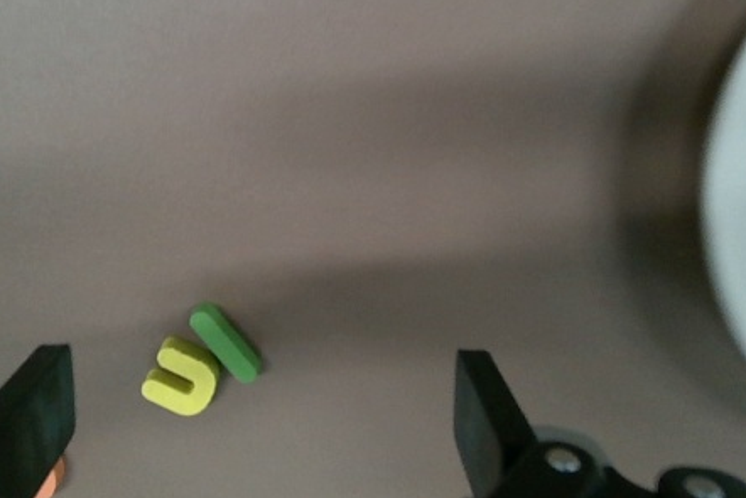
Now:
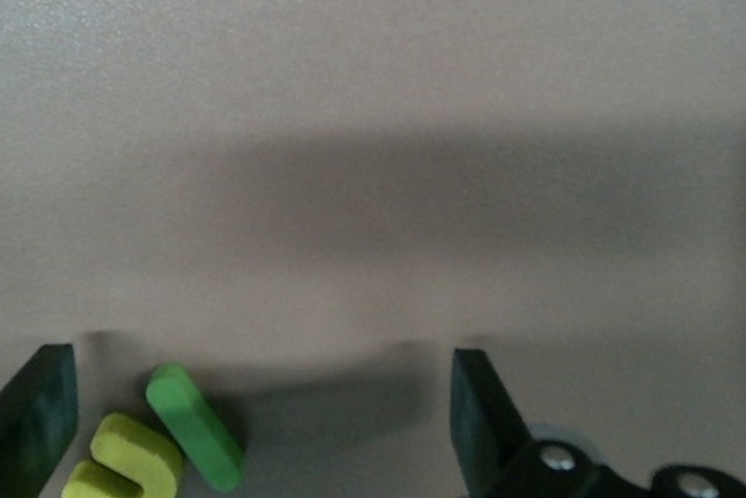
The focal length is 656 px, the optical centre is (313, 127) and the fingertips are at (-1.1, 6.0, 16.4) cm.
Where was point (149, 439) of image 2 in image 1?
[195, 352]
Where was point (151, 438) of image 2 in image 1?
[195, 351]
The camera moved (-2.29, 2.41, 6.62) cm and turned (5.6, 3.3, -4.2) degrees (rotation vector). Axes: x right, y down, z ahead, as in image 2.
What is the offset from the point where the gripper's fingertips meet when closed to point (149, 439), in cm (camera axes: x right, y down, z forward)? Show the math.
Match in image 1: (195, 352)
Lens distortion: small, but there's too little parallax to triangulate reliably
Depth: about 15.2 cm
Right of the camera = (x - centre x) * depth / focal length = (149 - 313) * 15.2 / 656 = -3.8 cm
Down from the camera = (y - centre y) * depth / focal length = (439 - 127) * 15.2 / 656 = 7.2 cm
From the fingertips = (right, down, depth) - fingertips = (-3.8, 7.2, 15.2) - (-1.1, 6.0, 16.4) = (-2.7, 1.2, -1.2) cm
Between the fingers? maybe
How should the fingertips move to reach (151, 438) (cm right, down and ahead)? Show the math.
Match in image 1: (195, 351)
Lens distortion: small, but there's too little parallax to triangulate reliably
Depth: about 15.3 cm
Right of the camera = (x - centre x) * depth / focal length = (151 - 313) * 15.3 / 656 = -3.8 cm
Down from the camera = (y - centre y) * depth / focal length = (438 - 127) * 15.3 / 656 = 7.3 cm
From the fingertips = (right, down, depth) - fingertips = (-3.8, 7.3, 15.3) - (-1.1, 6.0, 16.4) = (-2.7, 1.3, -1.1) cm
Between the fingers? maybe
